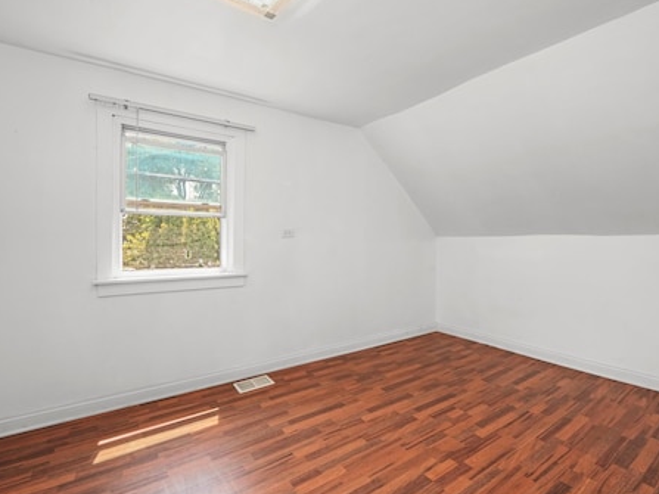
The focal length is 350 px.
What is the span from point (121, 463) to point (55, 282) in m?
1.34

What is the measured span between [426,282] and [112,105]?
3.89 meters

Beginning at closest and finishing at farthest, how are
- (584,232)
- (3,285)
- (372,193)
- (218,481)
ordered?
1. (218,481)
2. (3,285)
3. (584,232)
4. (372,193)

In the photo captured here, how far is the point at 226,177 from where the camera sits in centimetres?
339

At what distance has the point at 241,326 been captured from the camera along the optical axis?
11.3 feet

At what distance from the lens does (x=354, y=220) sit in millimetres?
4105

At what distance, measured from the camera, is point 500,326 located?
4053 mm

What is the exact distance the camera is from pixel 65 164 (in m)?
2.76

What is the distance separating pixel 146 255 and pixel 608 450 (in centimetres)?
361

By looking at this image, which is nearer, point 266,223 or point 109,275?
point 109,275

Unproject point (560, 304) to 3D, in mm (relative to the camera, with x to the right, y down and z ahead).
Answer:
(2475, 611, 3468)

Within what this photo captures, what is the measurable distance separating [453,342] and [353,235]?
1871mm

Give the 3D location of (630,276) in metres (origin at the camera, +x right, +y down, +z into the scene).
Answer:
(2.82, 0.28, 2.96)

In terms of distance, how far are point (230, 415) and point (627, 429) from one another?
2.81 m

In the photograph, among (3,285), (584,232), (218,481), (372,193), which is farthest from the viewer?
(372,193)

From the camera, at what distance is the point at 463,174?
11.8 ft

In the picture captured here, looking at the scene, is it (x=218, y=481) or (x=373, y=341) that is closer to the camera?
(x=218, y=481)

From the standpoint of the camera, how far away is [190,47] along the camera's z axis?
246 cm

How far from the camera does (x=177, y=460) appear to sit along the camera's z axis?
225cm

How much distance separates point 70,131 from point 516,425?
3.80 meters

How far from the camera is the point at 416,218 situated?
15.2 ft

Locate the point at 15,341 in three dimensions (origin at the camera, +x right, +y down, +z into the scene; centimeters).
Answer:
(-206, 62, 267)

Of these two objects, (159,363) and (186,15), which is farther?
(159,363)
